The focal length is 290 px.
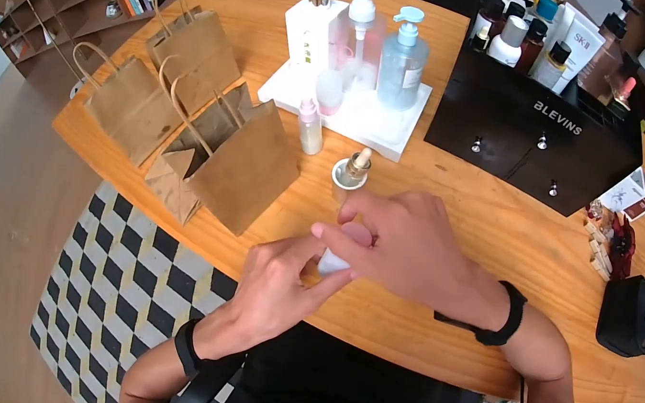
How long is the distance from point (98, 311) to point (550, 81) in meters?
1.663

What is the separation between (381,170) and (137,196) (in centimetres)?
39.3

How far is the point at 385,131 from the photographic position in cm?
41.9

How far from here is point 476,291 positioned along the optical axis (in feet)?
0.698

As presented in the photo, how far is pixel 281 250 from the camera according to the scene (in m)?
0.260

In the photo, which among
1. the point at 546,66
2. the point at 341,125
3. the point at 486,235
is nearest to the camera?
the point at 546,66

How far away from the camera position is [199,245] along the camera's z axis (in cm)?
37.6

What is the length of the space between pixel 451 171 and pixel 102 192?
161.4cm

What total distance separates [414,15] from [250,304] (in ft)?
1.251

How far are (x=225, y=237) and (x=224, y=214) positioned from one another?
0.212ft

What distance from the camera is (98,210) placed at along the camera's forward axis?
1.202 meters

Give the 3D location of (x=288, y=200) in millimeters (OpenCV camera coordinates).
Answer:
(-47, -2, 398)

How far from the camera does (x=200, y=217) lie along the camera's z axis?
0.389 m

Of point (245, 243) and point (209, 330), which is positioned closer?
point (209, 330)

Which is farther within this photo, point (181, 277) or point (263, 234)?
point (181, 277)

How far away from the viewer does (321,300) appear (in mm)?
269

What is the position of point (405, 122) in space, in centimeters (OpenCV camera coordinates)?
(12.9, -12.2, 42.7)

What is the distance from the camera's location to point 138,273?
1.087 m

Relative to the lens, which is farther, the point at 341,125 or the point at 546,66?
the point at 341,125

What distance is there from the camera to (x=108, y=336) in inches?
38.49

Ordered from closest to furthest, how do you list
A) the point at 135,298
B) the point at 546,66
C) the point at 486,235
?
the point at 546,66, the point at 486,235, the point at 135,298

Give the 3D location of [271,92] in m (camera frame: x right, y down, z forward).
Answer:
(-0.082, -0.174, 0.445)

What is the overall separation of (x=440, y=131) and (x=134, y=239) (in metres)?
1.301
